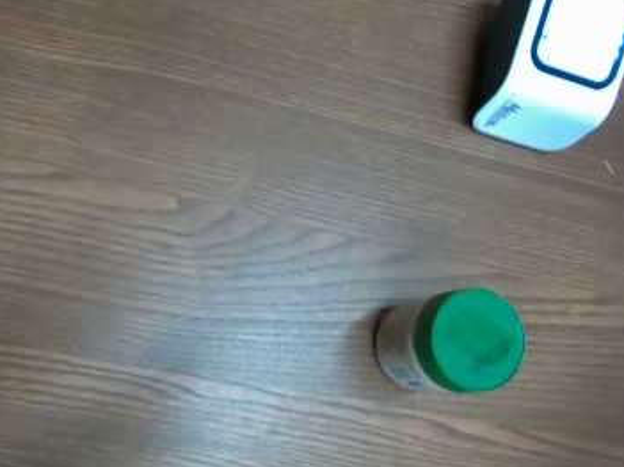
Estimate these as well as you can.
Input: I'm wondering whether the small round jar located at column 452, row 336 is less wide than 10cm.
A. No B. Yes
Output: B
